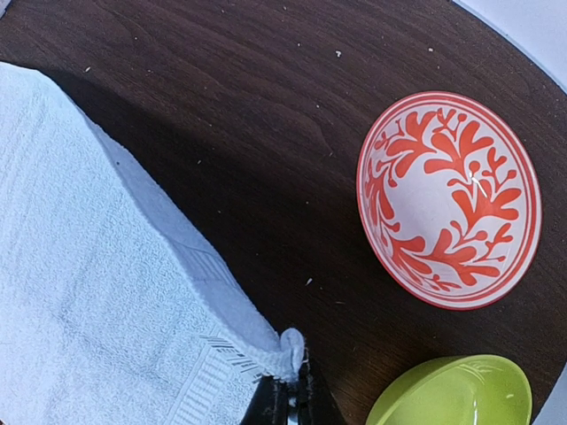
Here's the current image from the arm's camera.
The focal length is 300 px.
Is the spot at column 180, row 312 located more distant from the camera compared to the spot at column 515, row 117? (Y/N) N
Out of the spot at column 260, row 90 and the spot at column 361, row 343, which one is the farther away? spot at column 260, row 90
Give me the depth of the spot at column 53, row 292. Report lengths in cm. 17.0
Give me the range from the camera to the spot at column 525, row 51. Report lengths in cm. 22.5
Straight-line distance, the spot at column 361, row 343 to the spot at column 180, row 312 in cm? 11.2
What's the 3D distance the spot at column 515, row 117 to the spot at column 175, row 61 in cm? 29.5
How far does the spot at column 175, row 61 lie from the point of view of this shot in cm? 21.2
